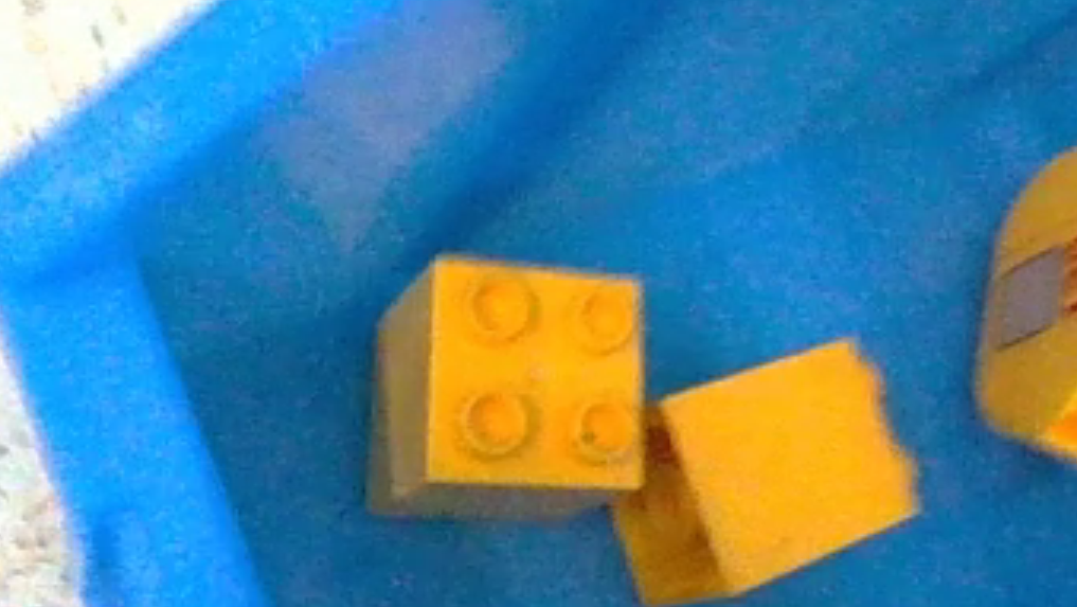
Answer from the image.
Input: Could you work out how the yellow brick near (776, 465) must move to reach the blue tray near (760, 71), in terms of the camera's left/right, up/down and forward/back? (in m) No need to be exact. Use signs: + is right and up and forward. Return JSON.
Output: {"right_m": 0.00, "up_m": 0.06, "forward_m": -0.01}
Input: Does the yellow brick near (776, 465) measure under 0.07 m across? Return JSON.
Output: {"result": true}
